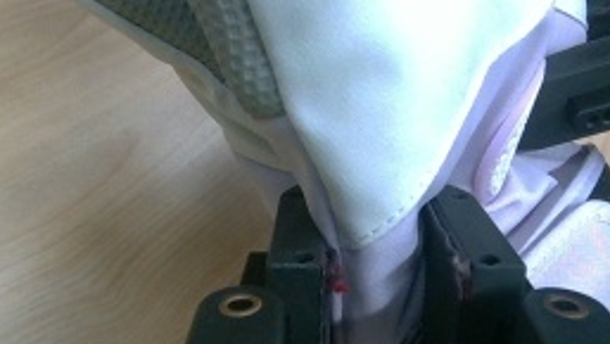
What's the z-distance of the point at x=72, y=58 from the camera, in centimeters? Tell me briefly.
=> The camera sees the point at x=72, y=58 at a depth of 23.0 cm.
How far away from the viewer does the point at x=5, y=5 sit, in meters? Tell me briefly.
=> The point at x=5, y=5 appears at a camera distance of 0.231 m.
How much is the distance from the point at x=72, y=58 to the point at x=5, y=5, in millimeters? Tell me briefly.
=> Going straight from the point at x=72, y=58 to the point at x=5, y=5 covers 36 mm.
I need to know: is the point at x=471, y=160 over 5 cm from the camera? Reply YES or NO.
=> YES
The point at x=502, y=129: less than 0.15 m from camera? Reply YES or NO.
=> YES
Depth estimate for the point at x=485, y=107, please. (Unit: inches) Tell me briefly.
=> The camera is separated from the point at x=485, y=107 by 3.5 in.
